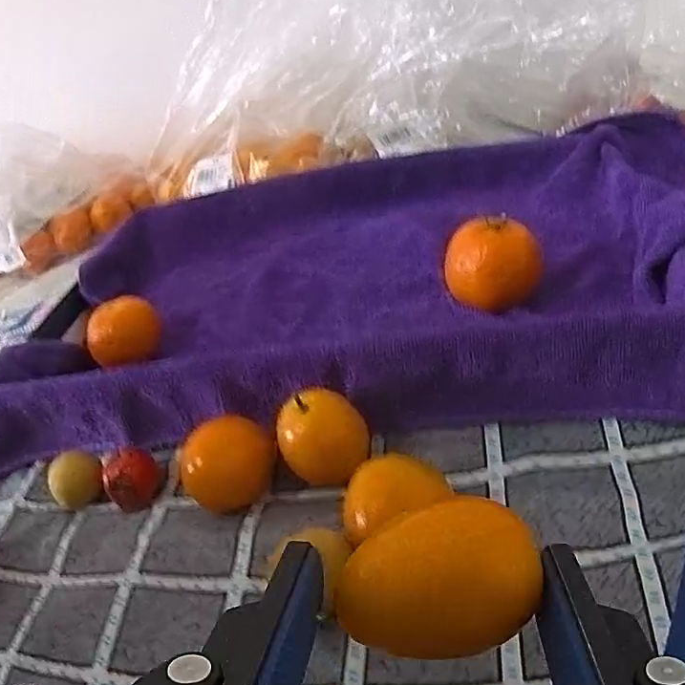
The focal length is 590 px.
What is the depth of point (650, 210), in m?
0.241
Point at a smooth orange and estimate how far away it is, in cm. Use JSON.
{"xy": [324, 437], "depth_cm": 18.8}
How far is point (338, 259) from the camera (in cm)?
32.0
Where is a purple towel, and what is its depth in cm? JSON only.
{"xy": [282, 286], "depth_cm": 30.8}
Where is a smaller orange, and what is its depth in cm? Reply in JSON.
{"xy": [122, 333], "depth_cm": 26.3}
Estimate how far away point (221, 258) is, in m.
0.353
